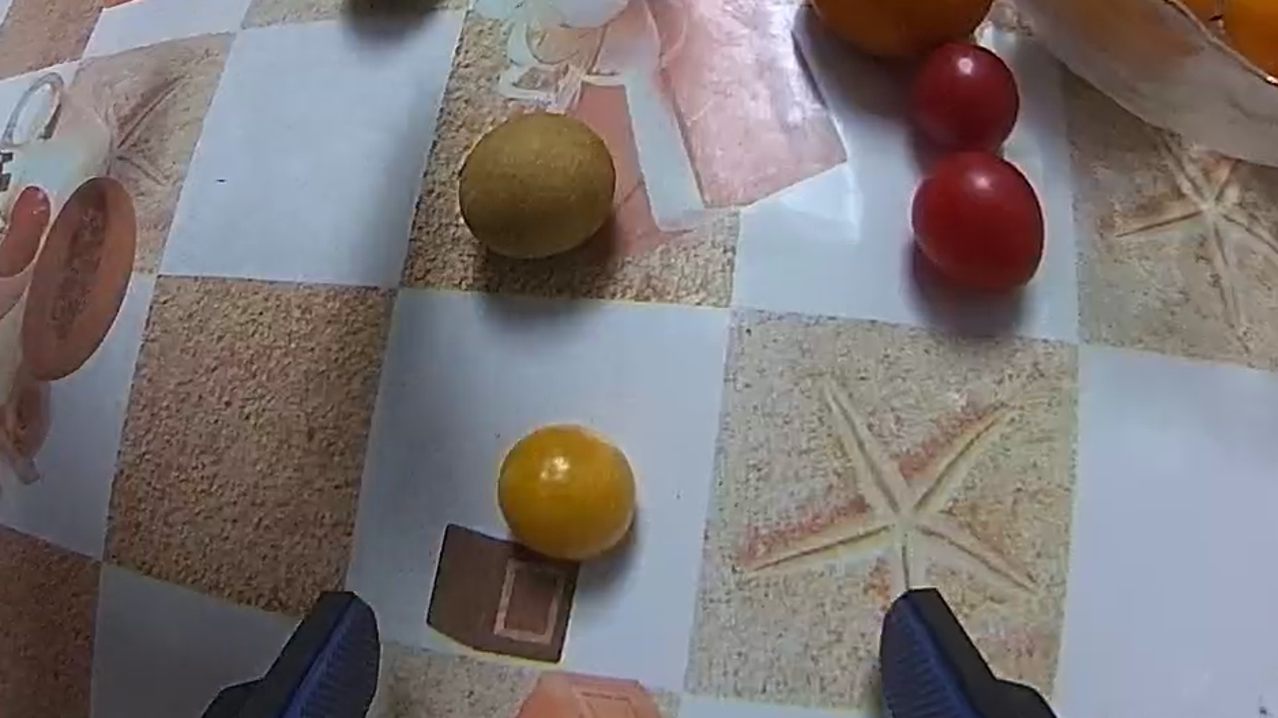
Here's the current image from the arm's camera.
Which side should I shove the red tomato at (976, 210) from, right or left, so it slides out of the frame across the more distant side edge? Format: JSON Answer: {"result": "right"}
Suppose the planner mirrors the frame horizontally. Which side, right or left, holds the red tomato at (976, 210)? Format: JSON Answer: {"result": "left"}
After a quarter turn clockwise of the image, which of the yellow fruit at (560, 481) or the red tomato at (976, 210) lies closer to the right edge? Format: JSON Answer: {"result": "the red tomato"}
